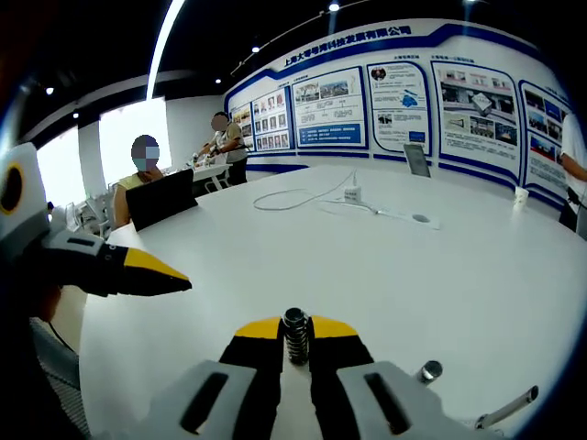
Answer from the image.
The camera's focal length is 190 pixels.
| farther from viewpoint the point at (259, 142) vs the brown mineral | brown mineral not found |
| nearer item, the point at (367, 130) vs the point at (173, 99) | the point at (367, 130) |
| small dark coil spring pixel | (293, 336) |
